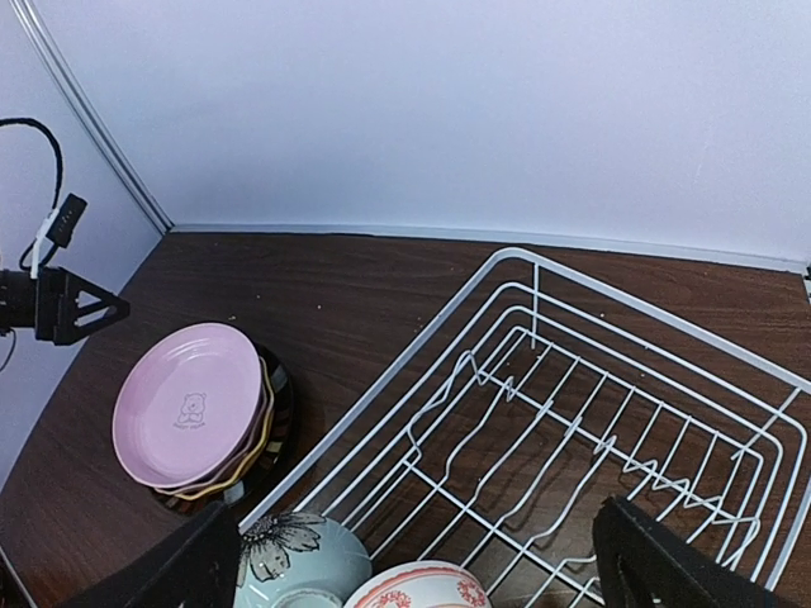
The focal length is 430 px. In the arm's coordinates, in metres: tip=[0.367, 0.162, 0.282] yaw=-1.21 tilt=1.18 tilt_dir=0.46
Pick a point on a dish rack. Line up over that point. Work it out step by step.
Dish rack: at (527, 408)
Spot straight below the gripper: (501, 593)
Gap right in the image ~ 0.040 m
Gap up in the image ~ 0.166 m
Image right, in the arm's axes = (cos(yaw), sin(yaw)) = (cos(-1.21), sin(-1.21)) = (0.353, -0.936)
Image up, in the arm's axes = (-sin(yaw), cos(yaw)) = (0.936, 0.353)
Move = gap right * image right + gap up * image up = 0.040 * (0.353, -0.936) + 0.166 * (0.936, 0.353) = (0.169, 0.021) m
Goal = tip + move = (0.367, 0.162) + (0.169, 0.021) = (0.536, 0.183) m
Length of the move = sqrt(0.169**2 + 0.021**2) = 0.170 m
Lined up before the move (within 0.02 m)? 0.170 >= 0.02, so no
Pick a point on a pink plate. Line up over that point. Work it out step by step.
Pink plate: at (186, 402)
Spot straight below the gripper: (501, 593)
Gap right in the image ~ -0.315 m
Gap up in the image ~ 0.185 m
Image right, in the arm's axes = (cos(yaw), sin(yaw)) = (cos(-1.21), sin(-1.21)) = (0.353, -0.936)
Image up, in the arm's axes = (-sin(yaw), cos(yaw)) = (0.936, 0.353)
Move = gap right * image right + gap up * image up = -0.315 * (0.353, -0.936) + 0.185 * (0.936, 0.353) = (0.062, 0.360) m
Goal = tip + move = (0.367, 0.162) + (0.062, 0.360) = (0.429, 0.522) m
Length of the move = sqrt(0.062**2 + 0.360**2) = 0.365 m
Lined up before the move (within 0.02 m)? 0.365 >= 0.02, so no
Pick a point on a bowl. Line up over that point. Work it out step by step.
Bowl: at (302, 560)
Spot straight below the gripper: (501, 593)
Gap right in the image ~ -0.124 m
Gap up in the image ~ 0.018 m
Image right, in the arm's axes = (cos(yaw), sin(yaw)) = (cos(-1.21), sin(-1.21)) = (0.353, -0.936)
Image up, in the arm's axes = (-sin(yaw), cos(yaw)) = (0.936, 0.353)
Move = gap right * image right + gap up * image up = -0.124 * (0.353, -0.936) + 0.018 * (0.936, 0.353) = (-0.027, 0.122) m
Goal = tip + move = (0.367, 0.162) + (-0.027, 0.122) = (0.340, 0.284) m
Length of the move = sqrt((-0.027)**2 + 0.122**2) = 0.125 m
Lined up before the move (within 0.02 m)? 0.125 >= 0.02, so no
